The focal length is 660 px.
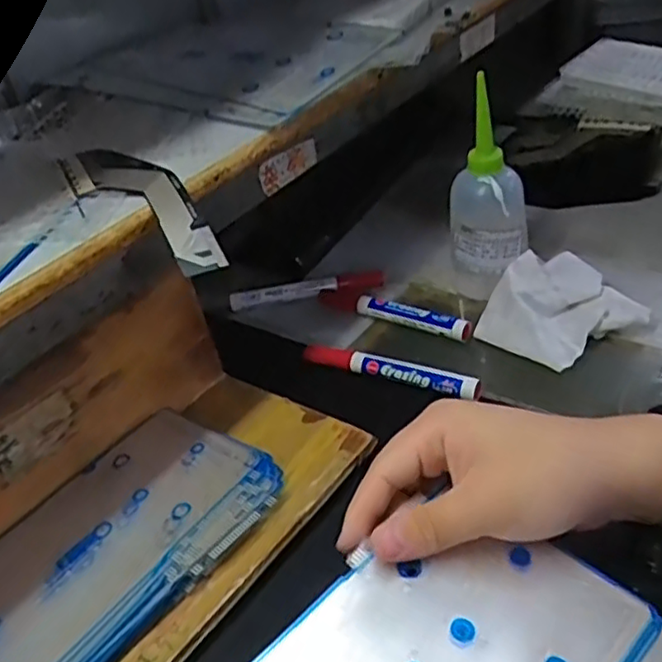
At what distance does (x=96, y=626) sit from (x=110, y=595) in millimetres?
17

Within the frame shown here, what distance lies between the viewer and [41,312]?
0.990 ft

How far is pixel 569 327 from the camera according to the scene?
502 millimetres

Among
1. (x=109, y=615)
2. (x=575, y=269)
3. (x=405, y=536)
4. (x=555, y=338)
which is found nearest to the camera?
(x=405, y=536)

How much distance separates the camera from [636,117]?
60.8 centimetres

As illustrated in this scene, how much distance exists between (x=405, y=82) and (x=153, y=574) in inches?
14.14

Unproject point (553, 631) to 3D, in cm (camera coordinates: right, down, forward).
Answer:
(9.6, 12.9, 28.4)

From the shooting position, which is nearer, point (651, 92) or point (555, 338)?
point (555, 338)

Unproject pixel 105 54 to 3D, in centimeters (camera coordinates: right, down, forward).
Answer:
(-20.4, -25.0, 59.5)

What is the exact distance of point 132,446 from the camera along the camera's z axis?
46.1 cm

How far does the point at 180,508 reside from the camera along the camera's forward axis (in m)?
0.396

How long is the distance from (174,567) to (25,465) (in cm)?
12.9

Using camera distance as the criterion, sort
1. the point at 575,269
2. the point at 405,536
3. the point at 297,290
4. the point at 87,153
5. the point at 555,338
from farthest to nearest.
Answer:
the point at 297,290 > the point at 575,269 > the point at 555,338 > the point at 87,153 > the point at 405,536

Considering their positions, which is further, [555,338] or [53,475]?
[555,338]

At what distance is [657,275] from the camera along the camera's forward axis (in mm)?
572

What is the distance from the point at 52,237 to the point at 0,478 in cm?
17.4

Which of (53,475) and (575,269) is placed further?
(575,269)

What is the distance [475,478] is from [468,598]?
53 mm

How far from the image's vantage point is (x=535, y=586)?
0.991 feet

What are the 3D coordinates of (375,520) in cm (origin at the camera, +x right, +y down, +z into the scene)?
(2.2, 9.3, 32.3)

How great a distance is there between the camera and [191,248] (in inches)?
12.57

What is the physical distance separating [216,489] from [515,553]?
0.597 feet

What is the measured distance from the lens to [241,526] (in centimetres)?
38.2
